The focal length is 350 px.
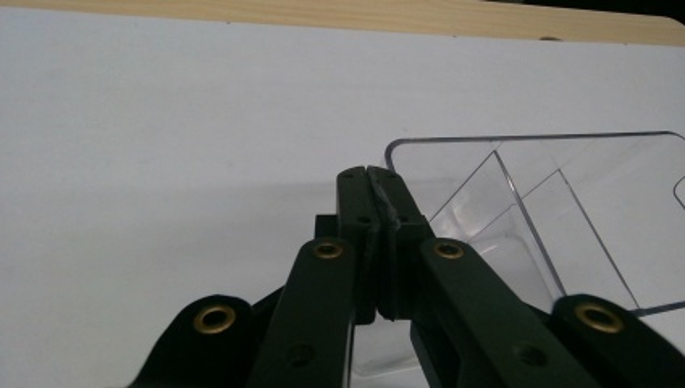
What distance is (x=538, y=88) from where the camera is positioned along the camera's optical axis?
0.304 meters

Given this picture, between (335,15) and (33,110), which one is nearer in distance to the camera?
(33,110)

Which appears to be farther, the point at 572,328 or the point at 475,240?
the point at 475,240

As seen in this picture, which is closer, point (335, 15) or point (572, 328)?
point (572, 328)

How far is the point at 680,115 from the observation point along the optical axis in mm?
324

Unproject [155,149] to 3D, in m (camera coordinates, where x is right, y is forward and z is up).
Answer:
(-0.109, 0.206, 0.026)

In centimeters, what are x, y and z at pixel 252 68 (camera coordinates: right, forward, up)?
(-6.4, 25.4, 9.1)

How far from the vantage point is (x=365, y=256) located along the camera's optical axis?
0.085m

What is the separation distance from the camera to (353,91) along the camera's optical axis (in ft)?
0.855

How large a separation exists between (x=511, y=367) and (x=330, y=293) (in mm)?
30

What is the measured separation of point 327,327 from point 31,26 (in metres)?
0.305

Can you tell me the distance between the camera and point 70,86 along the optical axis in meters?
0.217

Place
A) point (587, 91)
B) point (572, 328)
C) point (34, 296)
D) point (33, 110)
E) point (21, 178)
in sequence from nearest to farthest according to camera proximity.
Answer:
point (572, 328), point (34, 296), point (21, 178), point (33, 110), point (587, 91)

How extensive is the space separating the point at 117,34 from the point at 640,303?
39.3 cm

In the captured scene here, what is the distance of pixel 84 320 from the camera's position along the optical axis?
154mm

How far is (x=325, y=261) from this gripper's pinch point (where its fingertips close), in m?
0.043

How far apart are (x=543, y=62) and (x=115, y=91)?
13.93 inches

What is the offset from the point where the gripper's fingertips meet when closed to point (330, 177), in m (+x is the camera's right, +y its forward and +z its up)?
(-0.017, 0.107, 0.017)

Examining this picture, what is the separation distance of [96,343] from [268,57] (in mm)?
208

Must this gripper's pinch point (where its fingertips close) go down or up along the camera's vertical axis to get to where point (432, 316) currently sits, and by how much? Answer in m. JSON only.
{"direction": "down", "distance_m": 0.019}

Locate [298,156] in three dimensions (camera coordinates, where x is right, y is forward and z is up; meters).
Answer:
(-0.027, 0.223, 0.024)

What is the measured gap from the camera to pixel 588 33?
404 mm

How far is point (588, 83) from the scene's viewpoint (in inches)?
12.67

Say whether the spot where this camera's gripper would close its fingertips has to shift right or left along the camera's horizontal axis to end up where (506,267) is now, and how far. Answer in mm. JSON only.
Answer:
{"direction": "right", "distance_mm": 92}

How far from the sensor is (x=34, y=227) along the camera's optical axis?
17.1cm

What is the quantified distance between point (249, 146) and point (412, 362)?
0.154 meters

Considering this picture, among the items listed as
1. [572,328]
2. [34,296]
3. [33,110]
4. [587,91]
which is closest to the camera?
[572,328]
